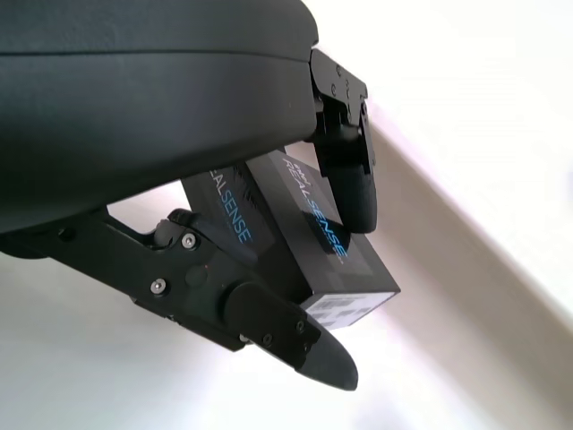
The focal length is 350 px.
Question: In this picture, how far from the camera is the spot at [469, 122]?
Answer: 21.0 inches

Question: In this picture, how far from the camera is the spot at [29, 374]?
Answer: 6.1 inches

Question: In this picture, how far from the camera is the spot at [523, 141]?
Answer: 21.0 inches

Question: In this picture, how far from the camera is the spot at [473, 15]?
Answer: 20.5 inches

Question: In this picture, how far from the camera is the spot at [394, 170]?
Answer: 20.5 inches

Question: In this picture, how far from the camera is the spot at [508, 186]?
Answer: 21.2 inches

